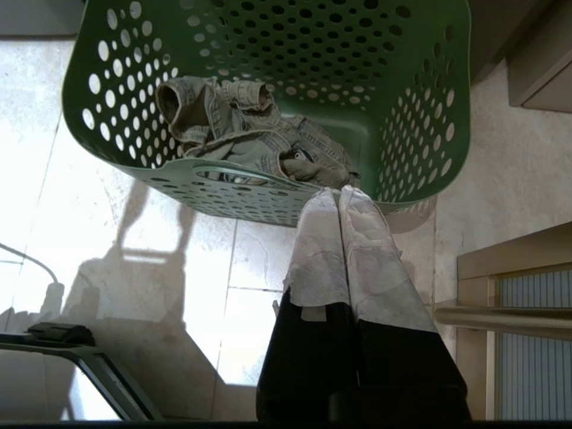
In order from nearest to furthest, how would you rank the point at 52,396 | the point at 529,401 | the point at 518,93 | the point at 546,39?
the point at 52,396, the point at 529,401, the point at 546,39, the point at 518,93

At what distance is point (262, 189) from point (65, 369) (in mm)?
243

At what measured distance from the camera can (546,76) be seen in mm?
586

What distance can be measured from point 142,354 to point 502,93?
29.44 inches

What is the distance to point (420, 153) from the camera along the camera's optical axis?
1.491 ft

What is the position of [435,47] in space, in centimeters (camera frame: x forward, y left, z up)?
(43.4, -17.0, 19.0)

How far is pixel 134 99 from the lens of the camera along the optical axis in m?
0.464

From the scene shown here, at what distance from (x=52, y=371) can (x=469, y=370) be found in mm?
515

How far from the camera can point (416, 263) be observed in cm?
61.5

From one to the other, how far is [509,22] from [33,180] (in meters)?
0.767

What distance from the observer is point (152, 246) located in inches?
24.82

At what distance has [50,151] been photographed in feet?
2.205

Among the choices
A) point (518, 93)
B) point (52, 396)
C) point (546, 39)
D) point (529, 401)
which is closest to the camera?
point (52, 396)

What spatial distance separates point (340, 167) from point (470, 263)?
0.796 feet

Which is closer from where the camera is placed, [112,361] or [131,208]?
[112,361]

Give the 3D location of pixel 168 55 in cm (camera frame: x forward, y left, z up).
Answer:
(52.5, 15.6, 21.2)

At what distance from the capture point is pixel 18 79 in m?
0.704

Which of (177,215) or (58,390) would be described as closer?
(58,390)

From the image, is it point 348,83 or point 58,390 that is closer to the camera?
point 58,390

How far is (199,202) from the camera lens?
0.507 metres

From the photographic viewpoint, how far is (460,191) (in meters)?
0.646

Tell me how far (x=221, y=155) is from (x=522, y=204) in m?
0.503

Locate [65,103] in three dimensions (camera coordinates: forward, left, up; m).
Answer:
(0.354, 0.195, 0.098)
